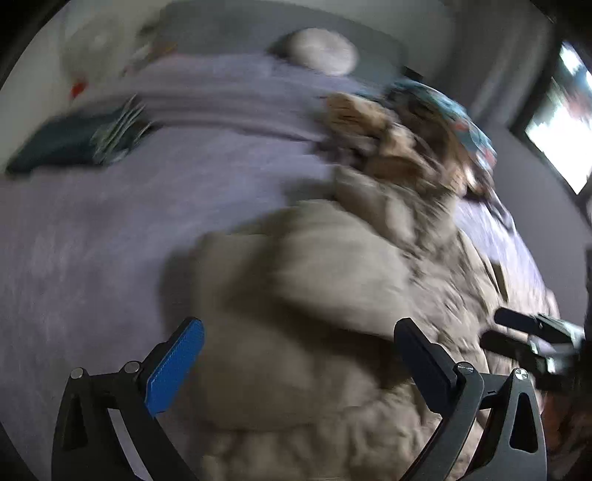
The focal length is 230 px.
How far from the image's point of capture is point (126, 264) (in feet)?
0.66

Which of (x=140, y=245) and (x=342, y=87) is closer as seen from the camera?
(x=140, y=245)

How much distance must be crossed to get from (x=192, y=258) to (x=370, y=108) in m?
0.48

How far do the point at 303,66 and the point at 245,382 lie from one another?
1.32 metres

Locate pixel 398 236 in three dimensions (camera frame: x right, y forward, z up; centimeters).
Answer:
(13.0, 27.4, 2.1)

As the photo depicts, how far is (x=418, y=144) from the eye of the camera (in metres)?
0.41

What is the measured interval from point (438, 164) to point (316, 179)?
265mm

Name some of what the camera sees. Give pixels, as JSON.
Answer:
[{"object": "pale pillow", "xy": [322, 50]}, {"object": "large beige garment", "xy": [315, 296]}, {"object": "window", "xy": [562, 122]}, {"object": "lilac sheet", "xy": [93, 241]}]

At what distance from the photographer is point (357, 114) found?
43.0cm

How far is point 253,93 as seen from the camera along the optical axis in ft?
1.78

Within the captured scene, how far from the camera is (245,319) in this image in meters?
0.17

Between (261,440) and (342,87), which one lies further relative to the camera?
(342,87)

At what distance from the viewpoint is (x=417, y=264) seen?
0.952 feet

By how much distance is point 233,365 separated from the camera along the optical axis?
0.15 metres

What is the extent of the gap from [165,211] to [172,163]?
0.12 m

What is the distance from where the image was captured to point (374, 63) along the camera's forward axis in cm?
102.1

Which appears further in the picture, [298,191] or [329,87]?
[329,87]

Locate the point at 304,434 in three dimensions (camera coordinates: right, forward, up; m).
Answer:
(0.006, 0.143, -0.146)
